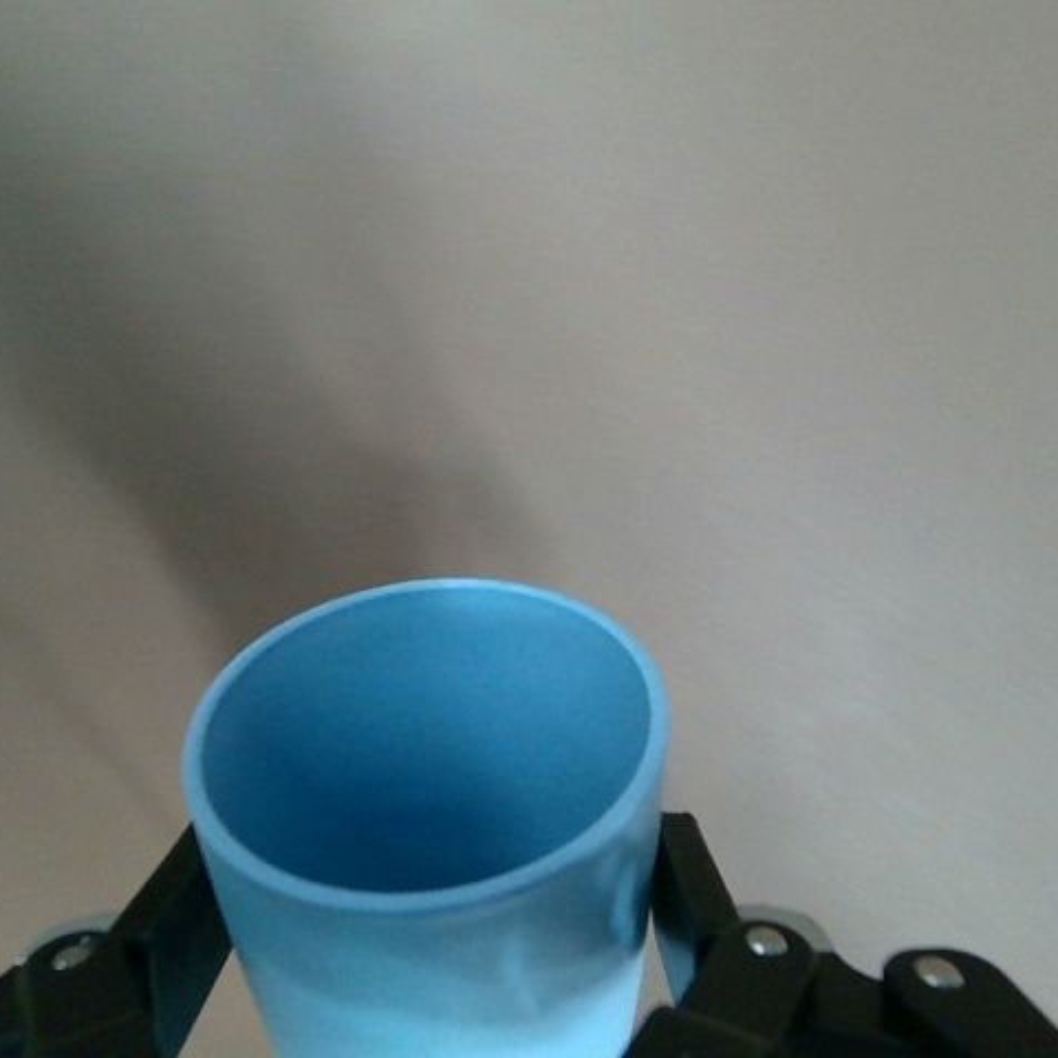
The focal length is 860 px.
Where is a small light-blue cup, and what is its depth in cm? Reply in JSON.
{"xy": [424, 765], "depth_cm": 18.3}
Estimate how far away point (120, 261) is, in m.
0.266
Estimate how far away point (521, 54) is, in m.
0.246
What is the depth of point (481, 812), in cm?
18.7
